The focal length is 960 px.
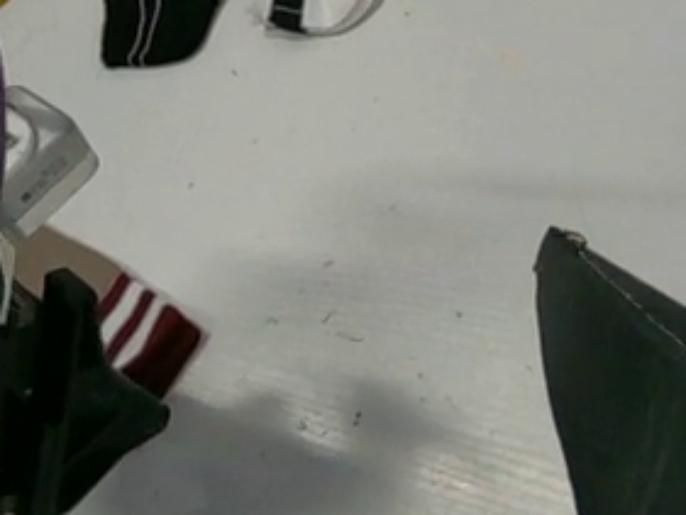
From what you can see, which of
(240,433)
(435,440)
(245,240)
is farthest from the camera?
(245,240)

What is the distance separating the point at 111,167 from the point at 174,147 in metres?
0.043

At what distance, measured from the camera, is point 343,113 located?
0.505 meters

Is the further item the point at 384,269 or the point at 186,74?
the point at 186,74

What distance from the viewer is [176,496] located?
1.476ft

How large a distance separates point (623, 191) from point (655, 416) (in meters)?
0.338

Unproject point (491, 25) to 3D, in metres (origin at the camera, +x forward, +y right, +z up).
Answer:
(0.491, 0.077, 0.120)

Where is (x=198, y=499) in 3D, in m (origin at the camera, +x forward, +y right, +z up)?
(0.445, -0.065, -0.108)

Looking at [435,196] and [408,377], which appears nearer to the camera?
[408,377]

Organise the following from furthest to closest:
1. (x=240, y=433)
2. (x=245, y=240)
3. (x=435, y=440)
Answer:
(x=245, y=240), (x=240, y=433), (x=435, y=440)

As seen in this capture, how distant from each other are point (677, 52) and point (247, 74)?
0.235 m

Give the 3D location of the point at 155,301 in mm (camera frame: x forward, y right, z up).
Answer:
(497, -97, -22)

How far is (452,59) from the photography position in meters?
0.492

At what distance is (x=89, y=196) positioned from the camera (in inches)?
21.87

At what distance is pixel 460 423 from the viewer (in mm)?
411

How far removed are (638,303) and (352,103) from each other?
1.325ft

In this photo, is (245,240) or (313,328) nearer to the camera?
(313,328)

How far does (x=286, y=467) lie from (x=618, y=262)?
6.63 inches

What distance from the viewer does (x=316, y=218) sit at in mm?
484

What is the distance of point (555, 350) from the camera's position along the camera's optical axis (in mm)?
140

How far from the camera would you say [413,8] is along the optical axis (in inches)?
20.41

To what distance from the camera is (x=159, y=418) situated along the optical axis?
428mm

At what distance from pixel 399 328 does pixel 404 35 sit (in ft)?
0.549
